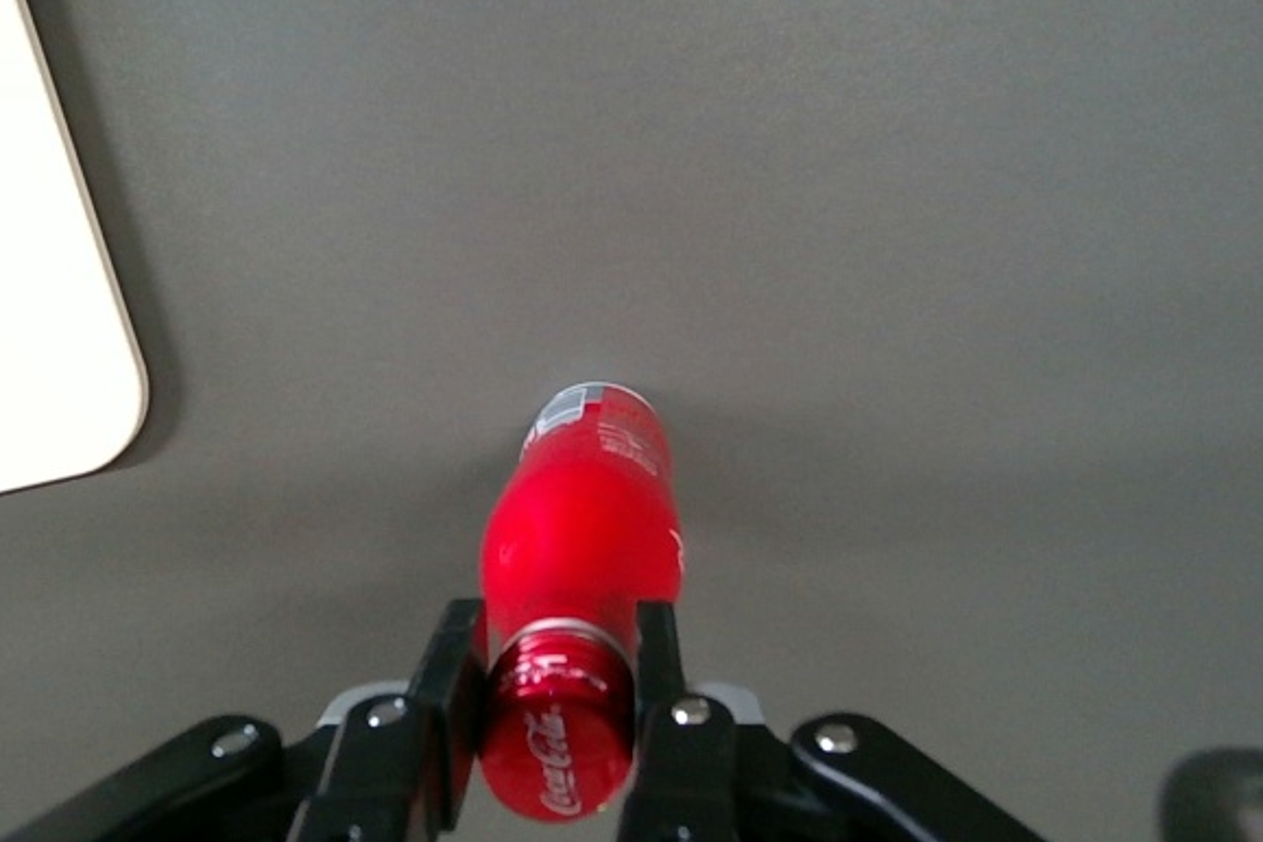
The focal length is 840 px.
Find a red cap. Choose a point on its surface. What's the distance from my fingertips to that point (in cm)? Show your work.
Where the fingertips would meet: pixel (548, 647), depth ≈ 15.5 cm
Red cap: pixel (559, 712), depth ≈ 13.4 cm
Forward = object depth − fingertip depth = 13.4 − 15.5 = -2.1 cm
Right of the fingertips ≈ 0.3 cm
Down from the fingertips ≈ 0.3 cm
Total distance = √(forward² + right² + down²) = √((-2.1)² + 0.3² + 0.3²) = 2.1 cm
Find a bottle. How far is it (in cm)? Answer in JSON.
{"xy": [583, 544], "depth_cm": 18.3}
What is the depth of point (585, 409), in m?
0.271
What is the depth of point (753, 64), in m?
0.285
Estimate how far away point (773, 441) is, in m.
0.306
